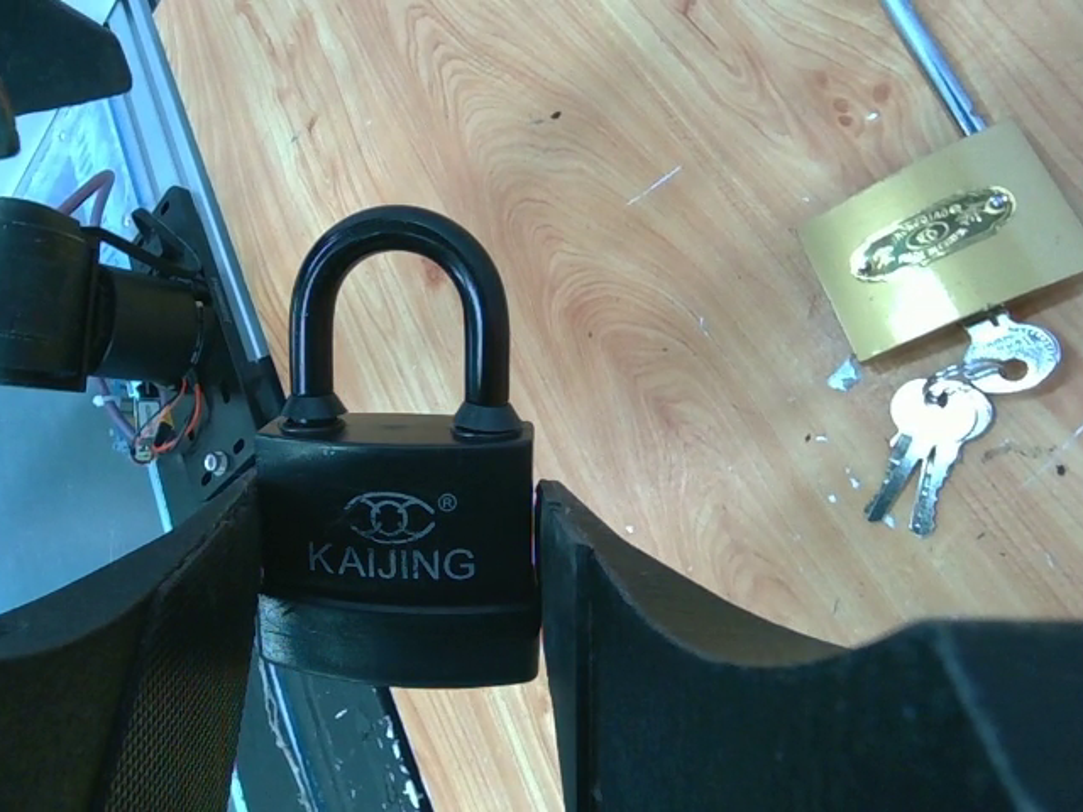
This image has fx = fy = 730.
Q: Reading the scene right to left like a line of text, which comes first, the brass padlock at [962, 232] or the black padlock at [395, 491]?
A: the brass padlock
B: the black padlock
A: A
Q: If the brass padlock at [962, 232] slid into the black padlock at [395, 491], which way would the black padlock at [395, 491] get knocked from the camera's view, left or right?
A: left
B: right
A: A
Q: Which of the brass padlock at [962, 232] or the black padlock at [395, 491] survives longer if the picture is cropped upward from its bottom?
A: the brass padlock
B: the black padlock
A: A
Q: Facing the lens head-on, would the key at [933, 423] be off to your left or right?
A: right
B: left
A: B
